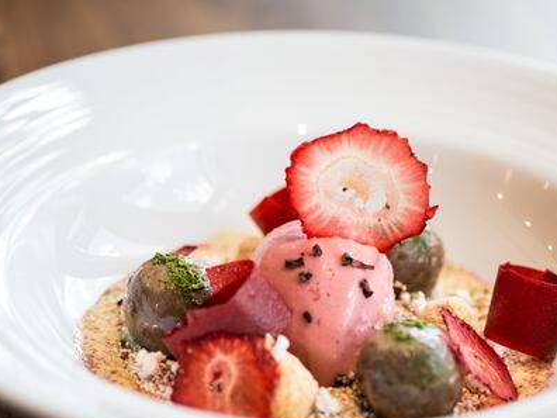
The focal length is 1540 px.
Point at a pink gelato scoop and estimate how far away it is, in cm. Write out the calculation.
Location: (327, 296)
Endpoints: (291, 221), (356, 362)
Apparent span = √((356 − 291)² + (362 − 221)²) = 155 px
Actual span ≈ 3.7 cm
Depth = focal length × actual span ÷ apparent span = 1540 × 3.7 ÷ 155 = 36.8 cm
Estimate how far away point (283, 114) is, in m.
0.445
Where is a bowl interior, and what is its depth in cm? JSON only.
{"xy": [246, 168], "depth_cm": 44.0}
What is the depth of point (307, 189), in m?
0.373
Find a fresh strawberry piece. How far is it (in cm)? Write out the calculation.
Location: (360, 187)
Endpoints: (287, 171), (435, 209)
Apparent span = √((435 − 287)² + (209 − 171)²) = 153 px
Actual span ≈ 3.7 cm
Depth = focal length × actual span ÷ apparent span = 1540 × 3.7 ÷ 153 = 37.2 cm
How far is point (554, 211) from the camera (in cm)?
41.6
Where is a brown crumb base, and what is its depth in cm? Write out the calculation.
Location: (346, 389)
Endpoints: (80, 338), (549, 363)
Apparent span = √((549 − 80)² + (363 − 338)²) = 470 px
Actual span ≈ 11.4 cm
Depth = focal length × actual span ÷ apparent span = 1540 × 11.4 ÷ 470 = 37.4 cm
